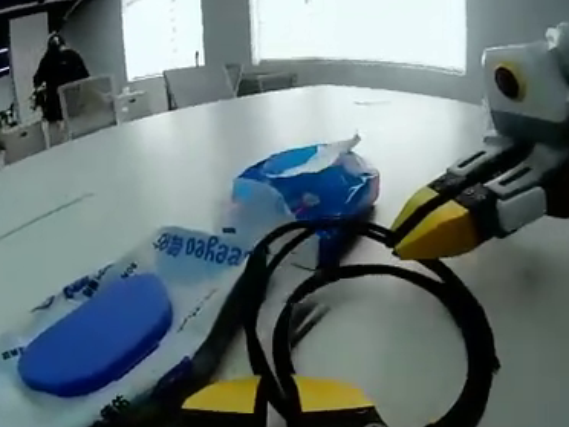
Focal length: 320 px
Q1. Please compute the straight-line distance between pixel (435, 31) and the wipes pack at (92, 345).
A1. 231.8cm

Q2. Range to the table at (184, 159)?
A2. 48.7cm

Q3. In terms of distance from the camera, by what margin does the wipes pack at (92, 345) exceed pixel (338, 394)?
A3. 5.8cm

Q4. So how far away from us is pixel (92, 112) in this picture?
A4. 215.3cm

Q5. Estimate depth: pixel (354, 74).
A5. 218.1cm

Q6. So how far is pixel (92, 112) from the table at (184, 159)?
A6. 227.0cm

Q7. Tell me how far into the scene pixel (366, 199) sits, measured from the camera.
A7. 28.4cm

